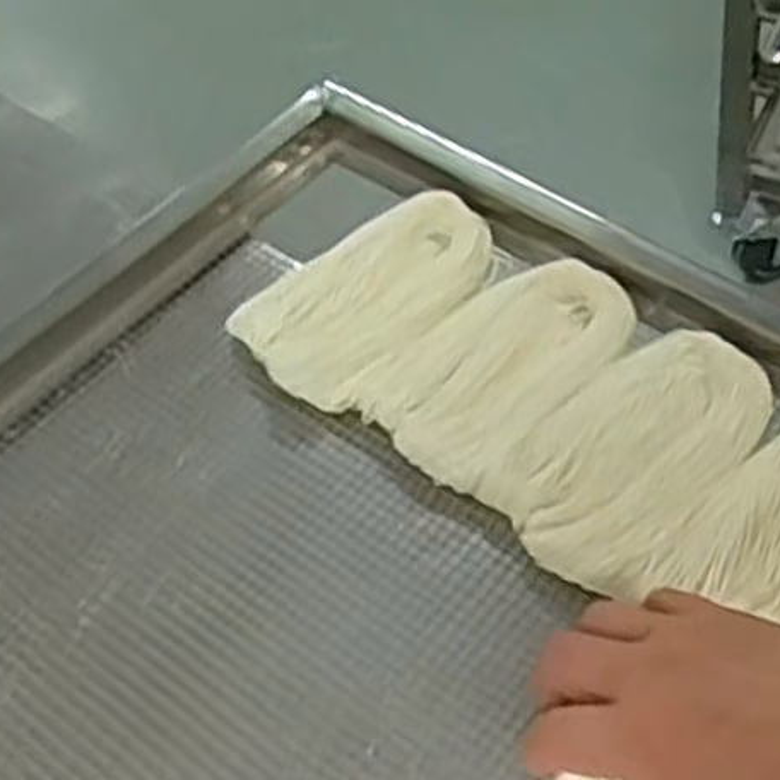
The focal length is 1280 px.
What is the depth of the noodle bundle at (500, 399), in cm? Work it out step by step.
Opposite edges: (581, 261), (421, 472)
Actual span ≈ 12.9 cm
Apparent span = √((581 - 421)² + (472 - 261)²) = 265 px
Depth = focal length · actual span / apparent span = 1280 · 12.9 / 265 = 62.3 cm
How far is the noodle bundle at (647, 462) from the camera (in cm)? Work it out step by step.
Opposite edges: (731, 343), (540, 567)
Actual span ≈ 13.4 cm
Apparent span = √((731 - 540)² + (567 - 343)²) = 294 px
Depth = focal length · actual span / apparent span = 1280 · 13.4 / 294 = 58.3 cm
